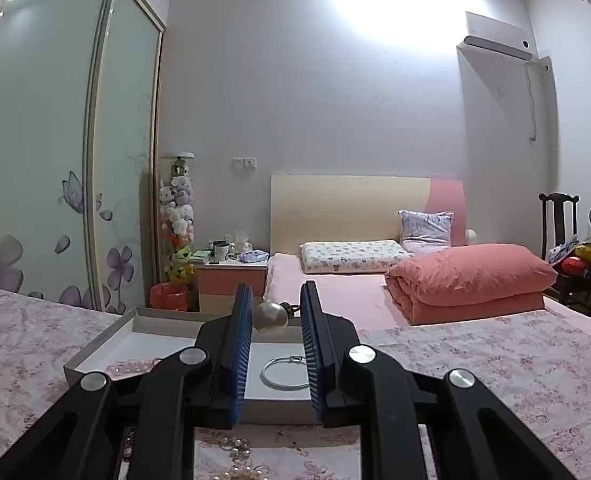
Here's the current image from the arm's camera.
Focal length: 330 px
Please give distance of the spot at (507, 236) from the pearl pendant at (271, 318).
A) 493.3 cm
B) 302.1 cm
B
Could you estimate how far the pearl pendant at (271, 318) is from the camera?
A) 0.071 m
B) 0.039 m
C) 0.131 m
C
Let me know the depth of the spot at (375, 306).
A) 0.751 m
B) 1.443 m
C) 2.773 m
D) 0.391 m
B
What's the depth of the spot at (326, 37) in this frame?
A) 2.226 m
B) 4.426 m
A
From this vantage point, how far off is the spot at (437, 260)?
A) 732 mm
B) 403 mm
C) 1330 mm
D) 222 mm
C
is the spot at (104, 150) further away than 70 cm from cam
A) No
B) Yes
B
